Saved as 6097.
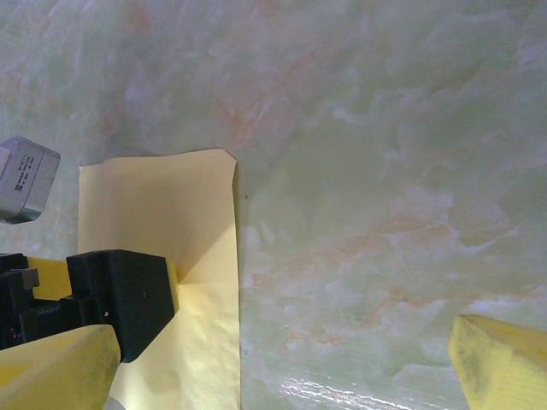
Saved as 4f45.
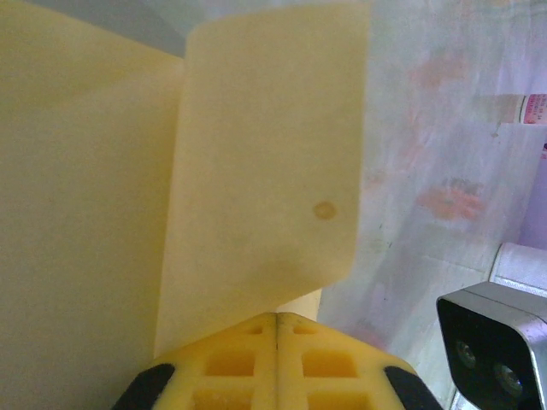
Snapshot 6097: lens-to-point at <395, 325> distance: 15.6 centimeters.
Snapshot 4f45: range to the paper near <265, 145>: 7.8 centimeters.
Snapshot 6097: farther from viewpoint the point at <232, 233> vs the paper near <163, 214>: The paper near <163, 214>.
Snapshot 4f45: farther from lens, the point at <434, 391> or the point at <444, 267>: The point at <434, 391>.
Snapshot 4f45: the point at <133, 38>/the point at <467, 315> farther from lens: The point at <467, 315>.
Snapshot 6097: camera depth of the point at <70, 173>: 31.8 centimeters.
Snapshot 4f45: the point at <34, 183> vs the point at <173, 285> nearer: The point at <34, 183>.
